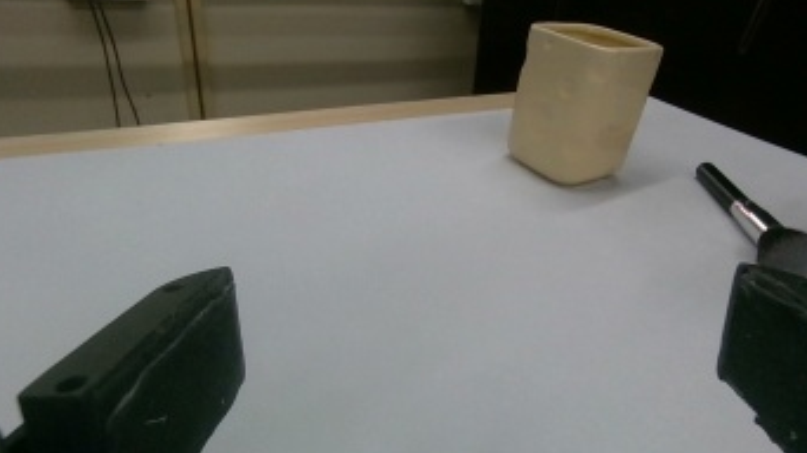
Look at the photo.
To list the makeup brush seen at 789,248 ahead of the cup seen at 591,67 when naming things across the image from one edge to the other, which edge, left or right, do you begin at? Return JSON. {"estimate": "right"}
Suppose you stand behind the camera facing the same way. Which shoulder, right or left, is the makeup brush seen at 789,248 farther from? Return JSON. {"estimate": "left"}
